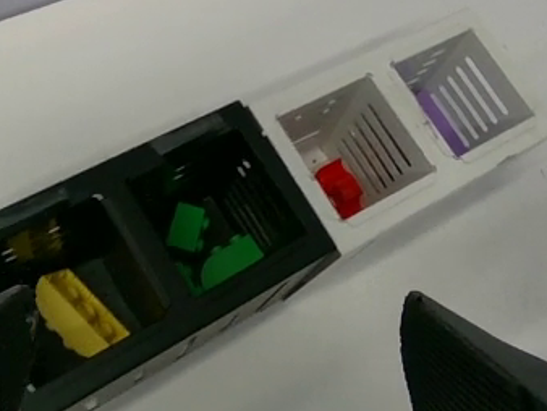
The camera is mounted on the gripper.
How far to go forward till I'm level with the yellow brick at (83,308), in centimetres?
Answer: 13.4 centimetres.
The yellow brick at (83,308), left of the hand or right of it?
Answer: Left.
